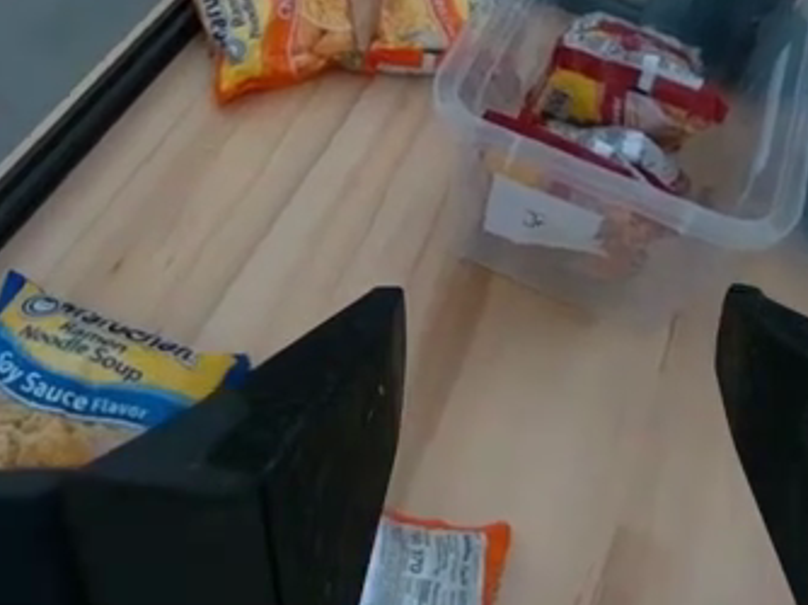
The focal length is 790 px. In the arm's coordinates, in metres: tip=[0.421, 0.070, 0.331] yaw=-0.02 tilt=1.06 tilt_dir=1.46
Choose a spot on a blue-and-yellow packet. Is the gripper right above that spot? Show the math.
Blue-and-yellow packet: pixel (64, 388)
Going straight down, the gripper lands: below the image
Error right in the image ≈ -0.177 m
Error up in the image ≈ 0.112 m
Image right, in the arm's axes = (cos(yaw), sin(yaw)) = (cos(-0.02), sin(-0.02)) = (1.000, -0.020)
Image up, in the arm's axes = (-sin(yaw), cos(yaw)) = (0.020, 1.000)
Move = error right × image right + error up × image up = -0.177 × (1.000, -0.020) + 0.112 × (0.020, 1.000) = (-0.175, 0.116) m
Target = tip + move = (0.421, 0.070) + (-0.175, 0.116) = (0.246, 0.186) m
Distance to move = √((-0.175)² + 0.116²) = 0.210 m
Lined up (within 0.02 m)? 0.210 ≥ 0.02, so no
